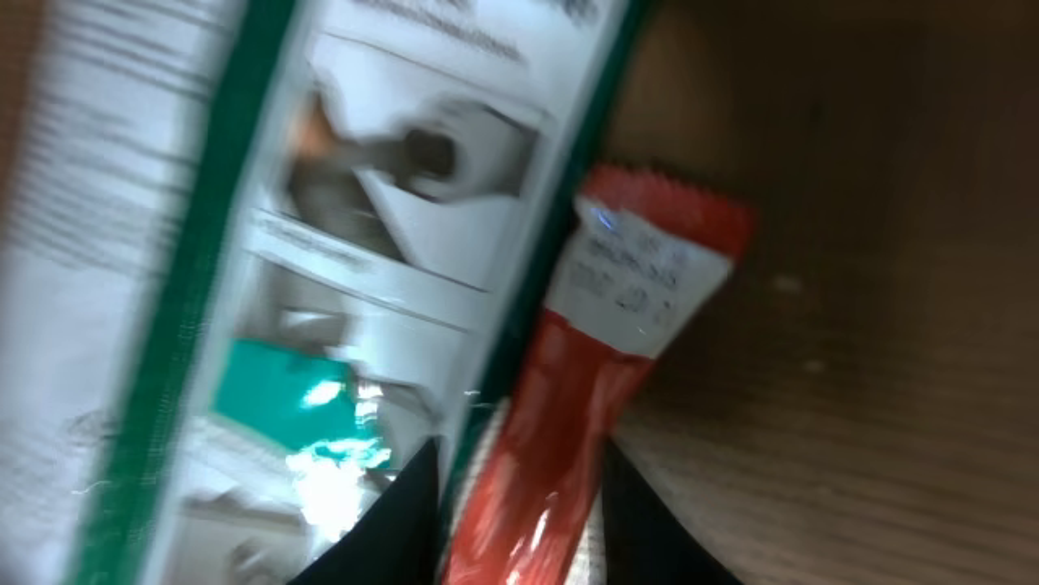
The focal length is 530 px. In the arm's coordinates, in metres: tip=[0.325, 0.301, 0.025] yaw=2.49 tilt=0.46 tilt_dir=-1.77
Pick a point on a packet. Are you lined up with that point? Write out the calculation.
Packet: at (655, 249)
Going straight down, the gripper lands at: (529, 456)
Error right in the picture ≈ 0.025 m
Error up in the picture ≈ 0.043 m
Picture right, in the arm's axes = (cos(yaw), sin(yaw)) = (cos(2.49), sin(2.49)) = (-0.795, 0.606)
Picture up, in the arm's axes = (-sin(yaw), cos(yaw)) = (-0.606, -0.795)
Move = error right · picture right + error up · picture up = 0.025 · (-0.795, 0.606) + 0.043 · (-0.606, -0.795) = (-0.046, -0.019) m
Target = tip + move = (0.325, 0.301) + (-0.046, -0.019) = (0.279, 0.282) m
Distance to move = √((-0.046)² + (-0.019)²) = 0.050 m
Lined up (within 0.02 m)? 0.050 ≥ 0.02, so no
